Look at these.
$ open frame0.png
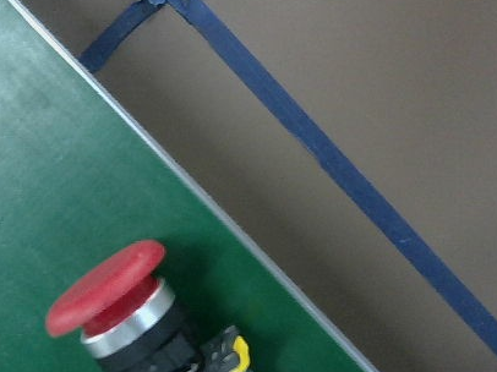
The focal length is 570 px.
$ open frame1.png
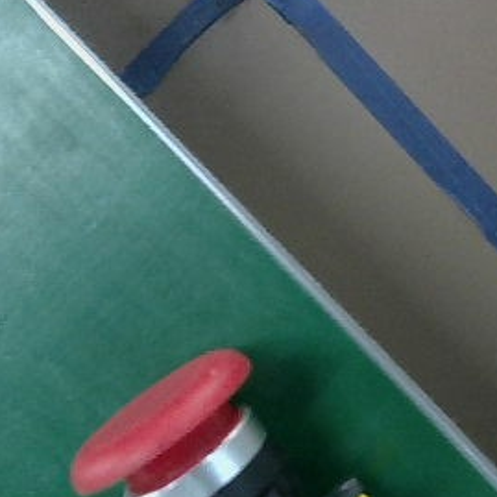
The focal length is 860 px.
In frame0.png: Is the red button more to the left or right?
left
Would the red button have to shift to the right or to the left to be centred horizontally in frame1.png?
right
